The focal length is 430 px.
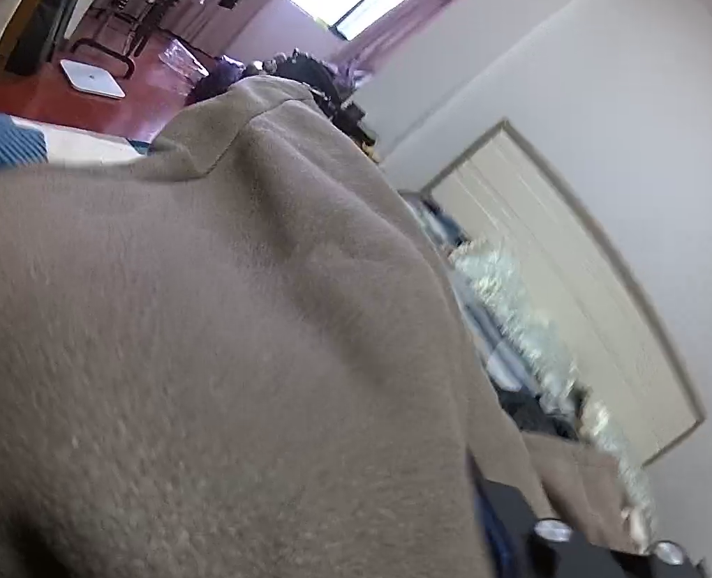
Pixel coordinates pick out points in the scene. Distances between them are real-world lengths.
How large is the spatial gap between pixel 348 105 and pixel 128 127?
0.936 metres

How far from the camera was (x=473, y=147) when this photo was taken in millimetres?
1828

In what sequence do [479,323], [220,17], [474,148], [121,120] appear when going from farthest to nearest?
[220,17] → [474,148] → [121,120] → [479,323]

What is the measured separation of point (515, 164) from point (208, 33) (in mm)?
2998

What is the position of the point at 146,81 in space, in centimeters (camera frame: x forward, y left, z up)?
(198.1, 111.1, 118.2)

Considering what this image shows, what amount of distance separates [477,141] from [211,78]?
161.6cm

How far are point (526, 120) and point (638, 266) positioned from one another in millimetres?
812

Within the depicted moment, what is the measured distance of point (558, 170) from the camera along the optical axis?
1.720 metres

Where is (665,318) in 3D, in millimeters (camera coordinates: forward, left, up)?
(1587, -1403, -77)

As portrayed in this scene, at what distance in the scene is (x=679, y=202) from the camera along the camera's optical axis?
5.017 ft

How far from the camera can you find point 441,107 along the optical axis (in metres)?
1.907

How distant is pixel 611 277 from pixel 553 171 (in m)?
0.513

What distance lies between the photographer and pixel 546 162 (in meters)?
1.703

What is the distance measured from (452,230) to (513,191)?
33.9cm

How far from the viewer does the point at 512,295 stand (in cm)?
158.8

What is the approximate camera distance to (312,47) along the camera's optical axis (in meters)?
3.370

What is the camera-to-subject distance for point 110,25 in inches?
77.60

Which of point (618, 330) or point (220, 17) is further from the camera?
point (220, 17)

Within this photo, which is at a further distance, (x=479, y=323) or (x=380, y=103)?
(x=380, y=103)

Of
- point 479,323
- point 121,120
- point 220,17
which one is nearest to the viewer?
point 479,323

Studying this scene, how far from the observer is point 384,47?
3.065 meters

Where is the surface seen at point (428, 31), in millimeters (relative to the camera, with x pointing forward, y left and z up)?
(1863, -372, 1296)

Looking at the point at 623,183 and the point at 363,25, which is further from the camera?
the point at 363,25
